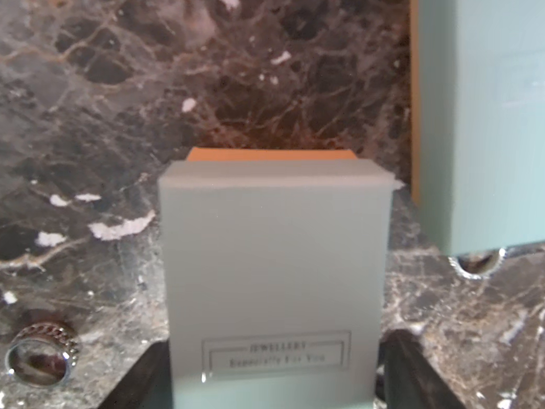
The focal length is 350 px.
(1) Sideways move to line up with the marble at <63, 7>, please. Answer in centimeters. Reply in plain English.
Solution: For the fingers to line up with the marble at <63, 7>, the hand should shift 6 cm to the left.
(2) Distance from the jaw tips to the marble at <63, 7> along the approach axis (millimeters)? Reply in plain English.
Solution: To be level with the marble at <63, 7>, the gripper must still advance 34 mm.
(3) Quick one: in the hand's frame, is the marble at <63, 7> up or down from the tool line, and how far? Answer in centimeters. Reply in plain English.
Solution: The TCP, moving up or down in the gripper frame to center on the marble at <63, 7>, needs to go 8 cm up.
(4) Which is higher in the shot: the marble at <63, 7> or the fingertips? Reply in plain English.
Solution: In the shot, the marble at <63, 7> appears higher than the fingertips.
